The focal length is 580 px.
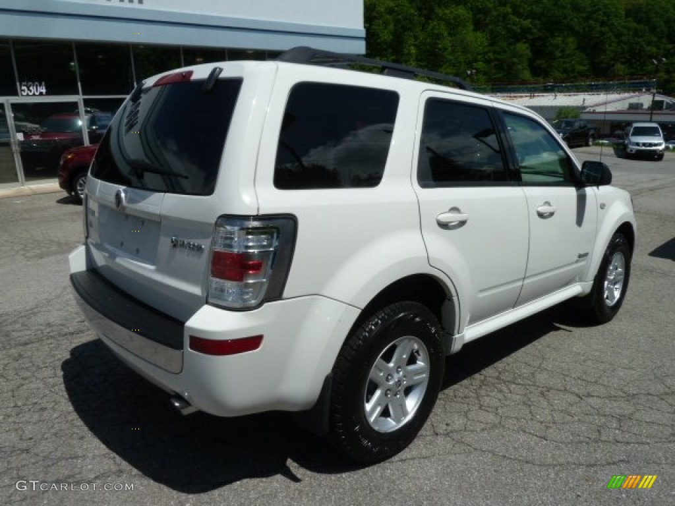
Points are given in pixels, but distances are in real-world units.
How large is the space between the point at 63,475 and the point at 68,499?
20cm

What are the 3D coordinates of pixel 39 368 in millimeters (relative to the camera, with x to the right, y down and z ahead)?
(-2033, 789, 3951)

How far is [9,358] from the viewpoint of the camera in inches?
161

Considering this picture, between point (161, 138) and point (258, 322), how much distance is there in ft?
3.49

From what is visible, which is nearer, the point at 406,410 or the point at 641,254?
the point at 406,410

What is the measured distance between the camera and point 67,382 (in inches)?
148

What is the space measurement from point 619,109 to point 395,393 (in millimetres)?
74118

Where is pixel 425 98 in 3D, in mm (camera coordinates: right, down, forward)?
(472, -829, 3107)

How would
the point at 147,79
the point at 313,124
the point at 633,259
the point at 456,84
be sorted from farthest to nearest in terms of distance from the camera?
the point at 633,259, the point at 456,84, the point at 147,79, the point at 313,124

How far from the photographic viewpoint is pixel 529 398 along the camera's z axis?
144 inches

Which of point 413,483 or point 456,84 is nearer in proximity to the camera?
point 413,483

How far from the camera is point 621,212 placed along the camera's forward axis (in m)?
4.75

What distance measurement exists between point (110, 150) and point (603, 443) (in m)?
3.15

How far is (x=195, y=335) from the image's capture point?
2.31m

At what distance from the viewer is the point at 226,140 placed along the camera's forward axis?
2.41m

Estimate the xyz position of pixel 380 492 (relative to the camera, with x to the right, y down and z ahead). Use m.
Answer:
(0.20, 1.13, 2.73)

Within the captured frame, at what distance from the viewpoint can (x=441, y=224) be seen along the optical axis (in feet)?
9.98

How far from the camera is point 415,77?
3375mm

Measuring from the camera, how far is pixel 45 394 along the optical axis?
142 inches

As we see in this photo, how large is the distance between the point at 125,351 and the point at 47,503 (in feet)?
2.43

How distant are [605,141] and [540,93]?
3697 cm

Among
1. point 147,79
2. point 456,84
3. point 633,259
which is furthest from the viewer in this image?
point 633,259

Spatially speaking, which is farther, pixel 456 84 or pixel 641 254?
pixel 641 254
